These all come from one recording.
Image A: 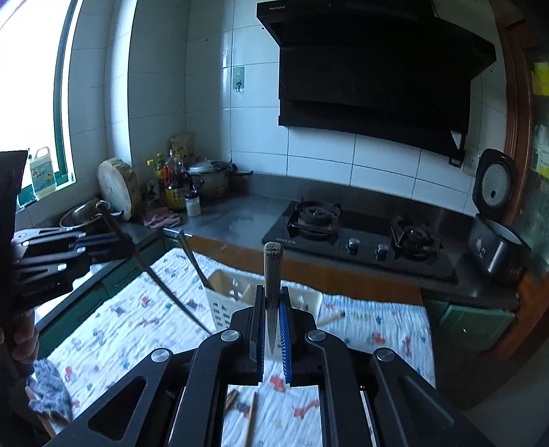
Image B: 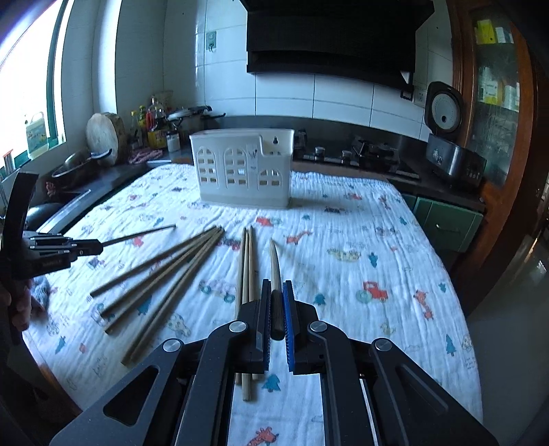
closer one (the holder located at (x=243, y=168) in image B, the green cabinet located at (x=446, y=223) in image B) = The holder
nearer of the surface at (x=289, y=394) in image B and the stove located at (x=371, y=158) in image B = The surface at (x=289, y=394) in image B
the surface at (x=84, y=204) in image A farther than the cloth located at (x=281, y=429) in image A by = 0.51 metres
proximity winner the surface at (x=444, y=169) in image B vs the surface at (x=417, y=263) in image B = The surface at (x=417, y=263) in image B
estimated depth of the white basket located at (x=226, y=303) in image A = 0.33 metres
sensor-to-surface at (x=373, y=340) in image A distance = 0.40 metres
